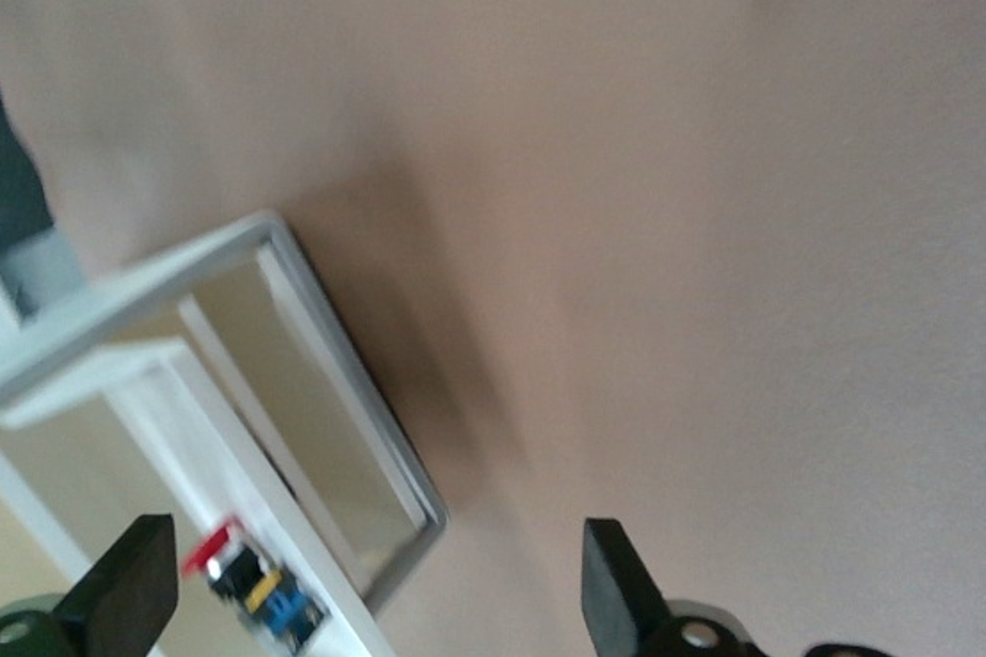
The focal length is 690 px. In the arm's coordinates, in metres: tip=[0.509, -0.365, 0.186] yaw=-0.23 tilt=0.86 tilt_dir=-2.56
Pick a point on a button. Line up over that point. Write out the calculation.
Button: pixel (251, 593)
Spot straight below the gripper: (684, 211)
Offset right in the picture ~ -0.125 m
Offset up in the picture ~ -0.198 m
Picture right, in the arm's axes = (cos(yaw), sin(yaw)) = (cos(-0.23), sin(-0.23)) = (0.974, -0.228)
Picture up, in the arm's axes = (-sin(yaw), cos(yaw)) = (0.228, 0.974)
Move = offset right * picture right + offset up * picture up = -0.125 * (0.974, -0.228) + (-0.198) * (0.228, 0.974) = (-0.167, -0.164) m
Goal = tip + move = (0.509, -0.365) + (-0.167, -0.164) = (0.342, -0.529) m
Length of the move = sqrt((-0.167)**2 + (-0.164)**2) = 0.234 m
Lined up already (within 0.02 m)? 0.234 >= 0.02, so no
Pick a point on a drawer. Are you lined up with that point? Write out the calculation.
Drawer: pixel (362, 396)
Spot straight below the gripper: (684, 211)
Offset right in the picture ~ -0.188 m
Offset up in the picture ~ -0.220 m
Picture right, in the arm's axes = (cos(yaw), sin(yaw)) = (cos(-0.23), sin(-0.23)) = (0.974, -0.228)
Picture up, in the arm's axes = (-sin(yaw), cos(yaw)) = (0.228, 0.974)
Move = offset right * picture right + offset up * picture up = -0.188 * (0.974, -0.228) + (-0.220) * (0.228, 0.974) = (-0.233, -0.171) m
Goal = tip + move = (0.509, -0.365) + (-0.233, -0.171) = (0.276, -0.536) m
Length of the move = sqrt((-0.233)**2 + (-0.171)**2) = 0.289 m
Lined up (within 0.02 m)? 0.289 >= 0.02, so no
